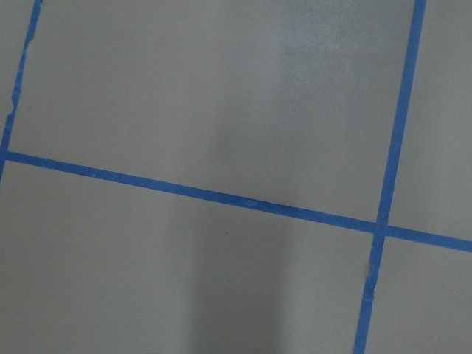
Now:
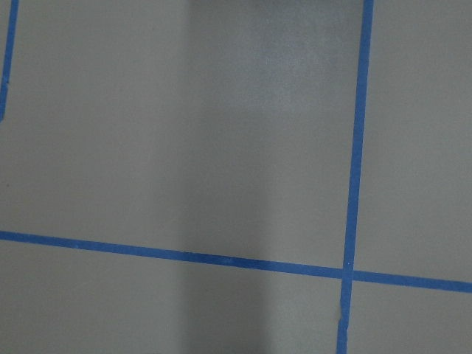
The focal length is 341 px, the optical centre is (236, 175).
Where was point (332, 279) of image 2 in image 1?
[364, 232]
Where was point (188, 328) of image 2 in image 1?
[202, 271]
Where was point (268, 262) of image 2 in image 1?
[295, 209]
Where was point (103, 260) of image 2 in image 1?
[120, 192]
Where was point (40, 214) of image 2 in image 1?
[60, 139]
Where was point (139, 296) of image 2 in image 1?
[153, 233]
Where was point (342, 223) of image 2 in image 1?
[380, 173]
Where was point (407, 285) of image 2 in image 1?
[445, 247]
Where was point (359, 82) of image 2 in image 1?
[413, 26]
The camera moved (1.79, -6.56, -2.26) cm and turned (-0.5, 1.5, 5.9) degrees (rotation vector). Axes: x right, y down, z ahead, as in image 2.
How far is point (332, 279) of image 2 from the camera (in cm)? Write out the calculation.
Match in image 1: (364, 232)
Lens distortion: small
Without the rotation = (364, 232) rotated by (0.5, -1.5, -5.9) degrees = (359, 216)
Parallax in y = 216 - 279 = -63 px
Pixels from centre = 216 - 175 = 41 px
Depth = (focal length * move down - pixels from centre * move ahead) / parallax = (341 * (-6.56) - 41 * (-2.26)) / (-63) = (-2236.96 - (-92.66)) / (-63) = -2144.3 / (-63) = 34.0 cm
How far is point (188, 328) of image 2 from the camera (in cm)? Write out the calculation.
Match in image 1: (202, 271)
Lens distortion: small
Without the rotation = (202, 271) rotated by (0.5, -1.5, -5.9) degrees = (203, 271)
Parallax in y = 271 - 328 = -57 px
Pixels from centre = 271 - 175 = 96 px
Depth = (focal length * move down - pixels from centre * move ahead) / parallax = (341 * (-6.56) - 96 * (-2.26)) / (-57) = (-2236.96 - (-216.96)) / (-57) = -2020 / (-57) = 35.4 cm
